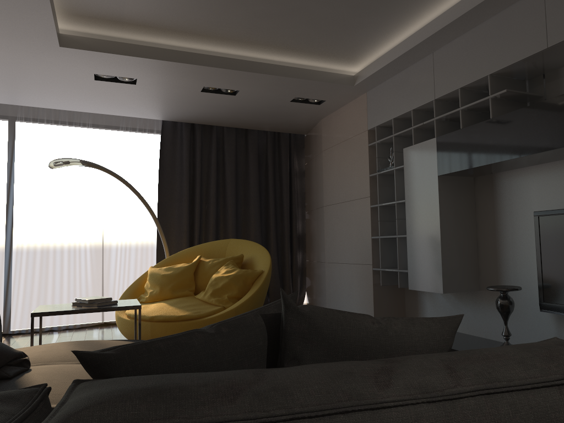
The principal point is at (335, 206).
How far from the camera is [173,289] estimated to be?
447 centimetres

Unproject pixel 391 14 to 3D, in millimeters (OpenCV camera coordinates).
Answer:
(442, -1496, 3772)

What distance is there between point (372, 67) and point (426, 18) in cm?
80

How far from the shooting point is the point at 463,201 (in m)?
4.08

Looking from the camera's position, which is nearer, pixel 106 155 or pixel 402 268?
pixel 402 268

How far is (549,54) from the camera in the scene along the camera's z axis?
10.2ft

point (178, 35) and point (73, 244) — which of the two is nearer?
point (178, 35)

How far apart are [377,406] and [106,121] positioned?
6.26m

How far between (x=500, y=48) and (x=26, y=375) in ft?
10.7

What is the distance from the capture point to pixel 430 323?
1158 millimetres

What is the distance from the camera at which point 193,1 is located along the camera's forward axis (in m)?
3.49

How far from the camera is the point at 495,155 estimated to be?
340 centimetres

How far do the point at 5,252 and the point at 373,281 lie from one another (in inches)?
164

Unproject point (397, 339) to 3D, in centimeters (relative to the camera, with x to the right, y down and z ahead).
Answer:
(14, 30, 109)

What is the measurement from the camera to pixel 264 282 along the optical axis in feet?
13.9

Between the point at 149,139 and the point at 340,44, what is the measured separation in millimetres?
3262

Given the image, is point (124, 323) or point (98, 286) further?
point (98, 286)

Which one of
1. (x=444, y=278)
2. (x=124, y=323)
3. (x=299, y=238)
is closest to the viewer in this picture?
(x=444, y=278)

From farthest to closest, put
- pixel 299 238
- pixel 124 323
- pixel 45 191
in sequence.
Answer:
pixel 299 238 → pixel 45 191 → pixel 124 323

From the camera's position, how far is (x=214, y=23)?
3.84 m

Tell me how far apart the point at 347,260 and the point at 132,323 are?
7.60ft

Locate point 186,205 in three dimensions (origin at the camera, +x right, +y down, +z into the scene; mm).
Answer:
(-1873, -12, 6118)

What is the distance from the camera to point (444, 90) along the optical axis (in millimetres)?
3914
